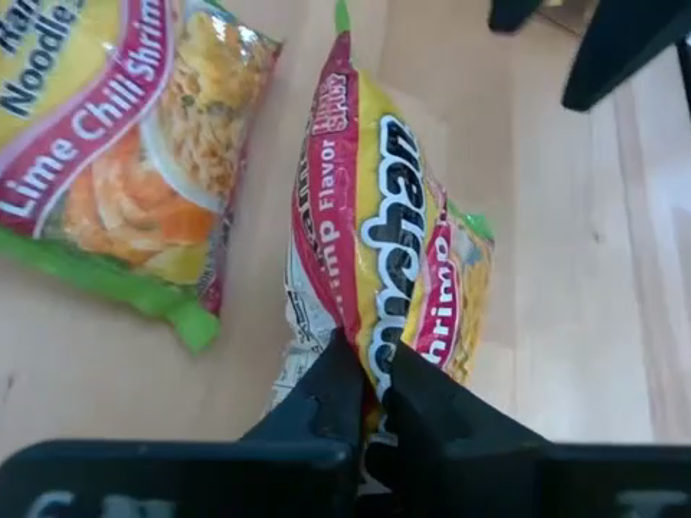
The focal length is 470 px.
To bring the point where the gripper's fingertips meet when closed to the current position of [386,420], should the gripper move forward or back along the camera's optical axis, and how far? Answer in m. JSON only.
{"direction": "back", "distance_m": 0.028}

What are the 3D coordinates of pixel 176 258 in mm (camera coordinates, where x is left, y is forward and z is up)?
(58, 155, 0)

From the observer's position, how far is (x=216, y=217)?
16.7cm

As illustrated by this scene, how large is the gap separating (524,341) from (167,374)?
18.3 centimetres

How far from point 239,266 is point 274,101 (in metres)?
0.088

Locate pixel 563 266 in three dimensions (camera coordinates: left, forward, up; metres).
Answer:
(-0.128, 0.282, -0.005)

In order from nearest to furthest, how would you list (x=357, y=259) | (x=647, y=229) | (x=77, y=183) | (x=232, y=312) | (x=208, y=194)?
(x=357, y=259) < (x=77, y=183) < (x=208, y=194) < (x=232, y=312) < (x=647, y=229)

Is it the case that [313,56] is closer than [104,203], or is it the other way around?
[104,203]

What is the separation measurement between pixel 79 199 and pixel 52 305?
0.158 ft

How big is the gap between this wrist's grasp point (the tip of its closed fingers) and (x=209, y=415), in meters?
0.094

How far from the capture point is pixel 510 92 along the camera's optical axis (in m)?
0.310

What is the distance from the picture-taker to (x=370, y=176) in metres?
0.101

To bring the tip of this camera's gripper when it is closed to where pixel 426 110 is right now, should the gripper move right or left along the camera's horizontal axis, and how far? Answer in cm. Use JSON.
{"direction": "right", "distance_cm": 4.3}

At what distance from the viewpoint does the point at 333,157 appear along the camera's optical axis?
0.338 feet

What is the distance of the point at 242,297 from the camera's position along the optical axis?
0.639ft

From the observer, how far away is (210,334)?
0.171 metres

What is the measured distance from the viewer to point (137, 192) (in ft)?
0.492

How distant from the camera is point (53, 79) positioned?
13.9cm

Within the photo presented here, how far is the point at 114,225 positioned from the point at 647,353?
12.08 inches

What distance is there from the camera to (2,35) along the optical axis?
130mm

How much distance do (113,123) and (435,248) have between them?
0.111 metres

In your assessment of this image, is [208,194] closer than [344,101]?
No

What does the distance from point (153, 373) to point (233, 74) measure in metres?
0.120

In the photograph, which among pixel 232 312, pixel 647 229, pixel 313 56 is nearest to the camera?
pixel 232 312

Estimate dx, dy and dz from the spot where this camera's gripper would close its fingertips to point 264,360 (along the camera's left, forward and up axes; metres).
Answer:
(0.037, 0.081, -0.022)

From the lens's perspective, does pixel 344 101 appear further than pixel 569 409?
No

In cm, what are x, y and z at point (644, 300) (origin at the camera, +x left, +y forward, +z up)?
(-18.9, 30.6, -2.6)
